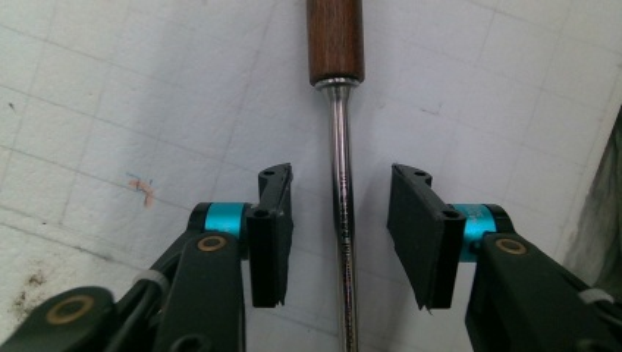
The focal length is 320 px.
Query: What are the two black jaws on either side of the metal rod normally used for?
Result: gripping objects
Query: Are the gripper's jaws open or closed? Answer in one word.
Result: open
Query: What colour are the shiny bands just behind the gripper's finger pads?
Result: bright blue
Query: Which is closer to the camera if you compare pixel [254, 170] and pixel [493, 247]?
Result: pixel [493, 247]
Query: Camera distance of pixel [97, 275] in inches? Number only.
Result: 4.3
